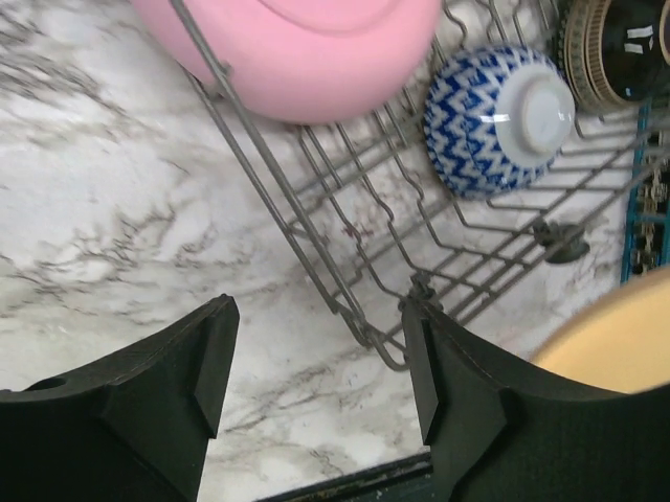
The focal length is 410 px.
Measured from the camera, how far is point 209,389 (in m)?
0.12

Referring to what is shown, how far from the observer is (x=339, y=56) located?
216 mm

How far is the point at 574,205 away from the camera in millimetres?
394

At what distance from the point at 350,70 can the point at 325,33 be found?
0.89 inches

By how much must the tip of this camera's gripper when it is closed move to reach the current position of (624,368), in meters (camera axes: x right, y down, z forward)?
(0.119, 0.026, 0.010)

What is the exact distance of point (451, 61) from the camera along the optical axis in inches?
11.20

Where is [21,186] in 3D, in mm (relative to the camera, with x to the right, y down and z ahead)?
(-173, -38, 221)

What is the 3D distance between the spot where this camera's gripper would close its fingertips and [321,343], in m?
0.17

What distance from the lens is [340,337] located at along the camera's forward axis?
0.32 meters

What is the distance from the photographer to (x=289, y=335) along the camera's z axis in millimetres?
301

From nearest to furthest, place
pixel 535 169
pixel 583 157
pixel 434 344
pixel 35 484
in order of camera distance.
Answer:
pixel 35 484, pixel 434 344, pixel 535 169, pixel 583 157

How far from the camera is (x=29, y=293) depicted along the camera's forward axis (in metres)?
0.23

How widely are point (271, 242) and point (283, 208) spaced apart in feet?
0.08

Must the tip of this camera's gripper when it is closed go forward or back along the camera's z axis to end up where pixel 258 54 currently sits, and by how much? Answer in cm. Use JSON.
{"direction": "forward", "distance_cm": 5.6}

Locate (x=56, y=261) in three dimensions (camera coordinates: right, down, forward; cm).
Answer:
(-16.3, 0.3, 23.5)

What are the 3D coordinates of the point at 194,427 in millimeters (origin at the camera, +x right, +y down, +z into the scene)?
(-37, 44, 104)

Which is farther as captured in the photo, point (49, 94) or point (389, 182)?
point (389, 182)

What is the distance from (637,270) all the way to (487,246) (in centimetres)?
19.7

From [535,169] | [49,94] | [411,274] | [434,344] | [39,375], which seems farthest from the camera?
[411,274]

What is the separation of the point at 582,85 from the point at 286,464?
1.258 feet

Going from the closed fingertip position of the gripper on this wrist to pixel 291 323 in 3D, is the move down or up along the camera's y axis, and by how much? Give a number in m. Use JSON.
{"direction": "down", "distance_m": 0.031}

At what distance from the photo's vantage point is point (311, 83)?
22.0 centimetres

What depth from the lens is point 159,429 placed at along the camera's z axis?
85 millimetres

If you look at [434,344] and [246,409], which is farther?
[246,409]

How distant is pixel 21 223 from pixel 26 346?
72 mm

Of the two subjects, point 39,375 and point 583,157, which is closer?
point 39,375

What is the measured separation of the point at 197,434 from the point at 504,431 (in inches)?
3.12
